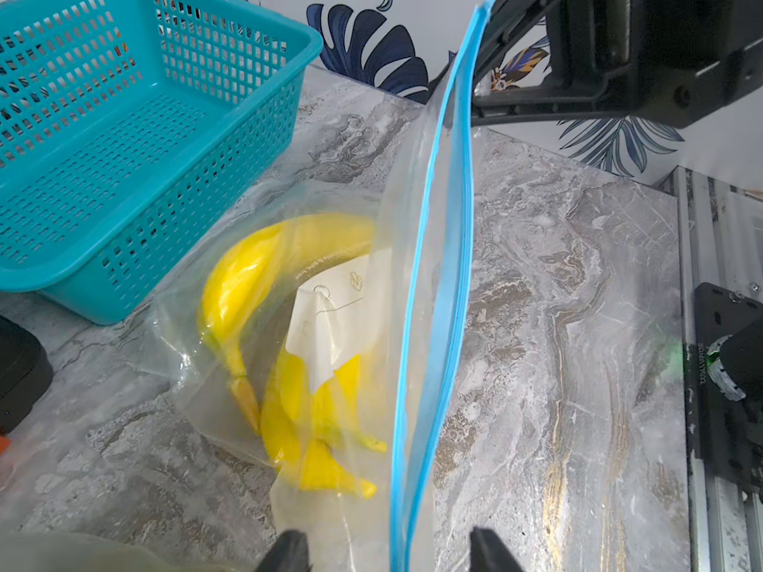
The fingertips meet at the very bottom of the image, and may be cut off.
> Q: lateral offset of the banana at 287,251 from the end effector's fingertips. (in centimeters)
left: 7.0
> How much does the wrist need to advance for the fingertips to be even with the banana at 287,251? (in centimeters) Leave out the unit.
19.9
